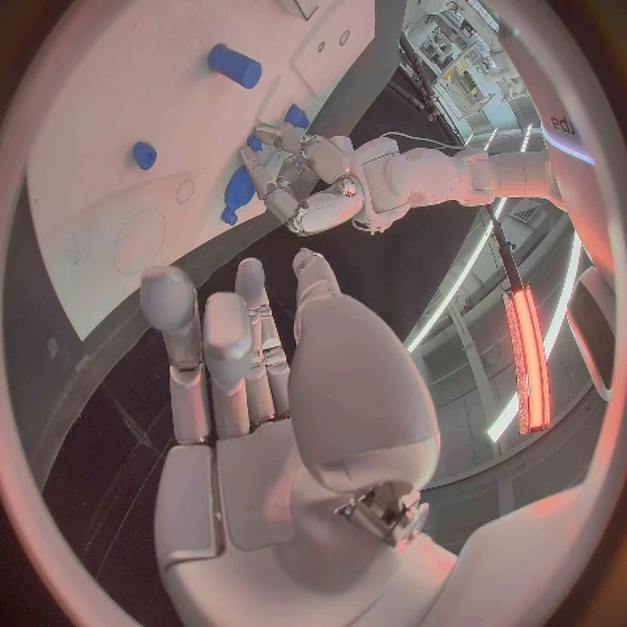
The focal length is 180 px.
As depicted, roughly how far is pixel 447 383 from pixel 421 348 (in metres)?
0.794

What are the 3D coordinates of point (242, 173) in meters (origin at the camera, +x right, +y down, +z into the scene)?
(-0.089, -0.155, 0.206)

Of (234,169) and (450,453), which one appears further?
(450,453)

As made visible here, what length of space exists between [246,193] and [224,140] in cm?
8.8

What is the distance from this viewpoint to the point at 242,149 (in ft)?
0.582

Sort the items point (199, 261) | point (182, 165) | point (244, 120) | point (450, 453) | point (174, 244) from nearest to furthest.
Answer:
point (182, 165) < point (244, 120) < point (174, 244) < point (199, 261) < point (450, 453)

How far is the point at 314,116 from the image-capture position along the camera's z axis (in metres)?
0.252

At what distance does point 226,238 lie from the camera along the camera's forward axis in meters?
0.327

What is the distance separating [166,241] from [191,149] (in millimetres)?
93

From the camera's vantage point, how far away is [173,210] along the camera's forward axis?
14.7 cm

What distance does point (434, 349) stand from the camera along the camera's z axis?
2803mm

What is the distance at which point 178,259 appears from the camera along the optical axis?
0.215 metres

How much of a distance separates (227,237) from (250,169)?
0.540 ft

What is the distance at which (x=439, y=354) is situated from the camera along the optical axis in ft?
8.775

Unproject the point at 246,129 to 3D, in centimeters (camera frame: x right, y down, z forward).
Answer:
(-7.2, -17.4, 16.0)

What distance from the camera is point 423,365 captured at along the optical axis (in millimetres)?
2860

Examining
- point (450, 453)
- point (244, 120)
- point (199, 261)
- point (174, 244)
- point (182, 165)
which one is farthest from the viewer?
point (450, 453)

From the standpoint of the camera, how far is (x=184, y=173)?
12.9 cm

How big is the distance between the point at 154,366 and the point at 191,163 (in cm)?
76.9

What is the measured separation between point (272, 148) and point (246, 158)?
0.082m

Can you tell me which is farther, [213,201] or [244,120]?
[213,201]

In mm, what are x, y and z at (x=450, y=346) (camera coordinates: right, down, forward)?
(2556, 479, 2542)

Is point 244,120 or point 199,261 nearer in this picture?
point 244,120
